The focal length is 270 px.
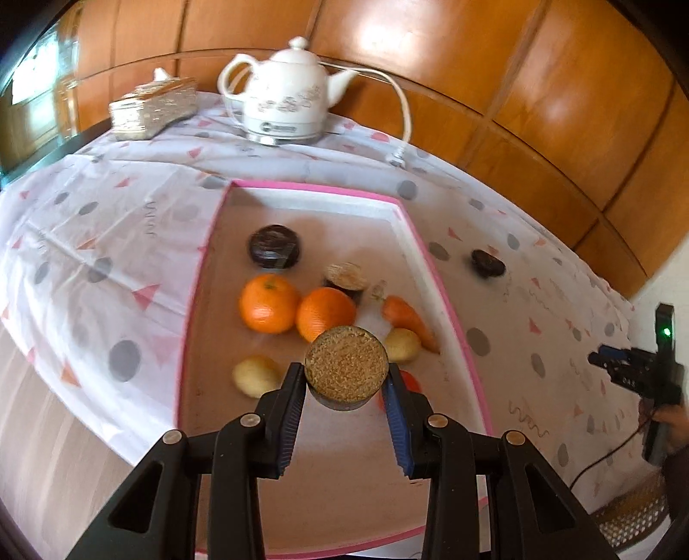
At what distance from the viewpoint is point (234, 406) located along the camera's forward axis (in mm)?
143

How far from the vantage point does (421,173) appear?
17.34 inches

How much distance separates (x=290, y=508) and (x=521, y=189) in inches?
25.64

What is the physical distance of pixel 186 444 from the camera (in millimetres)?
62

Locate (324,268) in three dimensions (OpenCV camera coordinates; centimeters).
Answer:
(-1.5, -2.7, 22.8)

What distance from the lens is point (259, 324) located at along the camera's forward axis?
161 millimetres

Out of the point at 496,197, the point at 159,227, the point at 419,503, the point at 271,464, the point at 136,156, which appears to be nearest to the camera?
the point at 271,464

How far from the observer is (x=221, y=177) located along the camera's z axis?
0.918 feet

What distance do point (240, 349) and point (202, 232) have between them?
133 millimetres

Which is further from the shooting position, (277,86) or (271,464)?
(277,86)

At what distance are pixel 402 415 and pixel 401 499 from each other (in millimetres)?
106

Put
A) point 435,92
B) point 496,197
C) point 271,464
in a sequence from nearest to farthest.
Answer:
point 271,464 < point 435,92 < point 496,197

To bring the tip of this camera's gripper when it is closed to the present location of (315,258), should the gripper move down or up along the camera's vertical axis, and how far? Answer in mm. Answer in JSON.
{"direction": "up", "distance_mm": 71}

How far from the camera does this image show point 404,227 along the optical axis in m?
0.266

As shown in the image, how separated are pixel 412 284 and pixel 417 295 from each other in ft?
0.044

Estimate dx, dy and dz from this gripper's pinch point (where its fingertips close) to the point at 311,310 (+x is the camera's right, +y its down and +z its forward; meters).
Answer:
(-0.019, -0.028, 0.031)

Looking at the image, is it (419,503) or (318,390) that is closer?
(318,390)

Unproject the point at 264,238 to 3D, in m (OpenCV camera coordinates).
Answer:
(-0.062, -0.049, 0.202)

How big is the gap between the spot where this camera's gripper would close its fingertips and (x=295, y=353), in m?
0.055

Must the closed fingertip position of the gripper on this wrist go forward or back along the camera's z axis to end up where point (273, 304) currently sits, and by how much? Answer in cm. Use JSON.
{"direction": "forward", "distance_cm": 2.9}

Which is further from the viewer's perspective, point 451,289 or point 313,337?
point 451,289

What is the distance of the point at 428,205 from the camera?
1.184 ft

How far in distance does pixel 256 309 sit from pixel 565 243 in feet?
2.363

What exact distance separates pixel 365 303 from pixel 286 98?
34.2 centimetres

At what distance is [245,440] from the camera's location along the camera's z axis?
0.065 meters

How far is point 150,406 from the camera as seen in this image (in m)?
0.128

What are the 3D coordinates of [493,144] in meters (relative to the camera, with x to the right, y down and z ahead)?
(0.308, -0.319, 0.408)
